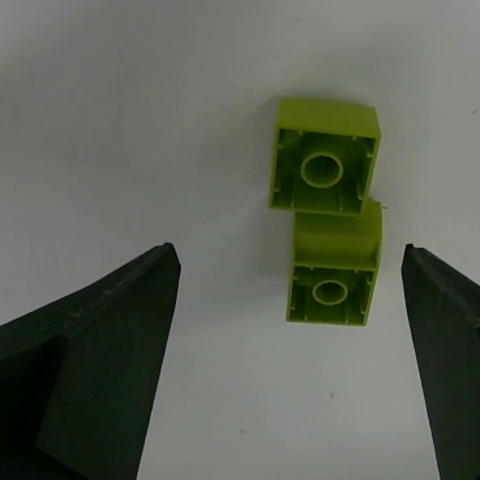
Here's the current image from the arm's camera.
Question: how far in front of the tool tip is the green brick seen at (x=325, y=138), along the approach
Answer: 0.031 m

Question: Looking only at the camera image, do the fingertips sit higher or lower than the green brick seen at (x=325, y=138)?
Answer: Lower

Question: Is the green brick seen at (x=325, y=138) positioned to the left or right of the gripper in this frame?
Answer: Right

